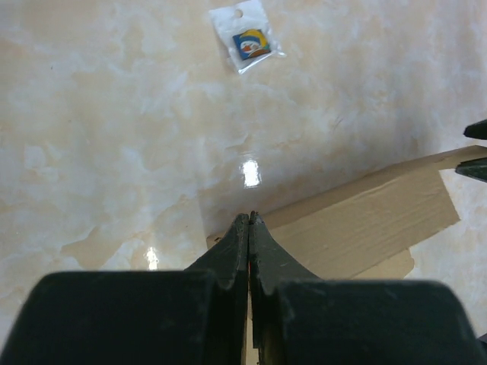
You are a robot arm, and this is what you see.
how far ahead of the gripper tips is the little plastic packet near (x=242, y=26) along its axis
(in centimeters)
19.3 cm
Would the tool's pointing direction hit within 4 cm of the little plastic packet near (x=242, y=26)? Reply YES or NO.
YES
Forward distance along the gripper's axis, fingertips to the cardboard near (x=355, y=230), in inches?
1.0 in
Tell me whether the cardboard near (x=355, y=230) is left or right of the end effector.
Right
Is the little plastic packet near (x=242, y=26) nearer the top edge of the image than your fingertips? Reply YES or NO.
YES
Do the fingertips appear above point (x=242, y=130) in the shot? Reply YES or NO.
NO
